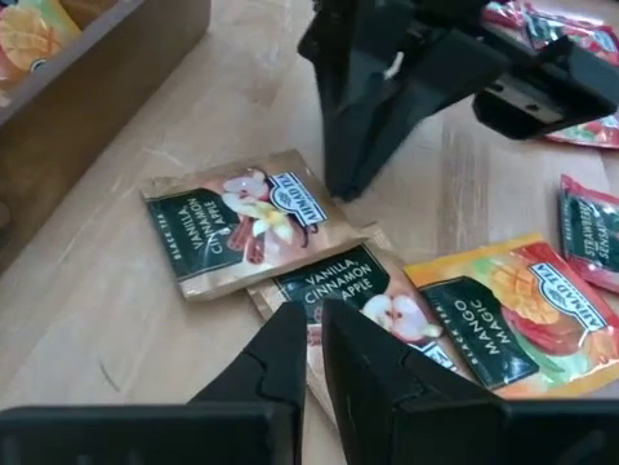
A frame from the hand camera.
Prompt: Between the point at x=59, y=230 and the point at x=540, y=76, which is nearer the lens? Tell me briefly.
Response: The closer one is the point at x=59, y=230.

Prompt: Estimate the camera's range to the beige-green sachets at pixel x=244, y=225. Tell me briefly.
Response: It's about 0.164 m away.

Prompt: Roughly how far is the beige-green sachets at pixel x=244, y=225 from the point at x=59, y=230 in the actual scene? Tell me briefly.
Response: Around 0.071 m, point to point.

